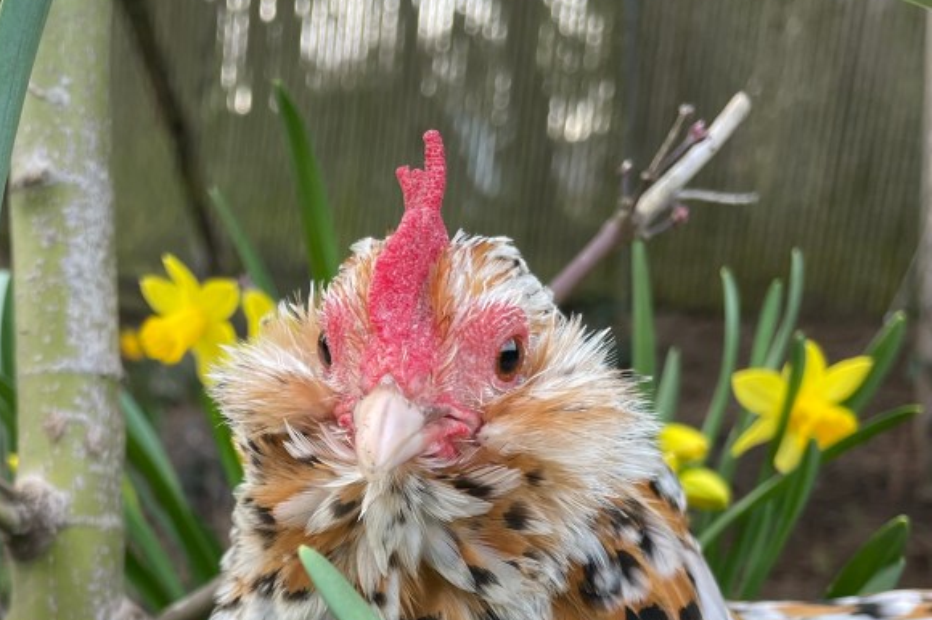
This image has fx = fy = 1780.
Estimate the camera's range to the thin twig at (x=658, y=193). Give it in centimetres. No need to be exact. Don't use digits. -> Forty centimetres
